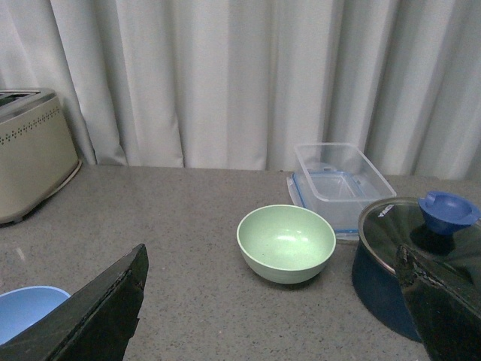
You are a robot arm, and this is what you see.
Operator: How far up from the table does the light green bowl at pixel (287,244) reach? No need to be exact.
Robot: ~55 millimetres
